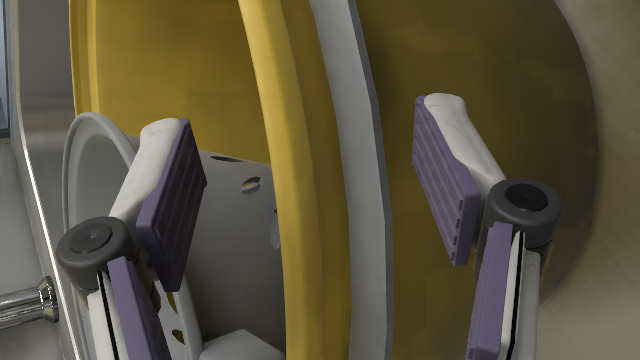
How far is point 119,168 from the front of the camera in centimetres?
29.0

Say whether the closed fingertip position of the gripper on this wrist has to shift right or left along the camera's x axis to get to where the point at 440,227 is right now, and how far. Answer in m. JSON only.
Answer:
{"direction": "right", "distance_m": 0.035}

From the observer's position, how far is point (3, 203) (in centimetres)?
55.3

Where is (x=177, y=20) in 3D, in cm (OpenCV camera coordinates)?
(-10.5, -11.7, 35.0)

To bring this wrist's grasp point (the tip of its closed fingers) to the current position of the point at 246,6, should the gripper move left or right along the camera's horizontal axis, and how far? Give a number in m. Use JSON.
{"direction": "left", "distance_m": 0.018}

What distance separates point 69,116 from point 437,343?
0.481m

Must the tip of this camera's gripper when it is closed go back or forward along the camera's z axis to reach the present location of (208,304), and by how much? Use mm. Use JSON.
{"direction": "forward", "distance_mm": 37}

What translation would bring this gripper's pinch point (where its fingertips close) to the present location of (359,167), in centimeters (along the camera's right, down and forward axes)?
(1.6, 0.1, 1.3)

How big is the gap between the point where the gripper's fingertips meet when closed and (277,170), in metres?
0.010

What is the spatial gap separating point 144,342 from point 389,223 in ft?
0.285

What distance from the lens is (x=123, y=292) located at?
89mm

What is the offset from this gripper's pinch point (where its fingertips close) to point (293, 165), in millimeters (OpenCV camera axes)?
(-4, 1, 5)

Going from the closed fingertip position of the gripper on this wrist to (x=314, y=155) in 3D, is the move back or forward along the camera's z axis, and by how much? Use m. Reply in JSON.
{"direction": "forward", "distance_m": 0.020}

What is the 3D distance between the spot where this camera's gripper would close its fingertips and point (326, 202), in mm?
27

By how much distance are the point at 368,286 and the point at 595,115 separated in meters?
0.244

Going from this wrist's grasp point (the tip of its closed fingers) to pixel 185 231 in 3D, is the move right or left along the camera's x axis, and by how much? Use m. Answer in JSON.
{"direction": "left", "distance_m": 0.032}

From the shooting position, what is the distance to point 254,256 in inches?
7.88

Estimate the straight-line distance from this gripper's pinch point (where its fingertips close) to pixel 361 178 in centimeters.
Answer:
2.2

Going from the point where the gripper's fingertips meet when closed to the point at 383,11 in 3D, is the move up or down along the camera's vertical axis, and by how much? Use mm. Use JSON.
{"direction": "up", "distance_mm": 62}

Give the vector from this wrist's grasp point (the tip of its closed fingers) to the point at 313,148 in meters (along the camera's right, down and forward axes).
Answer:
(0.002, -0.005, 0.019)
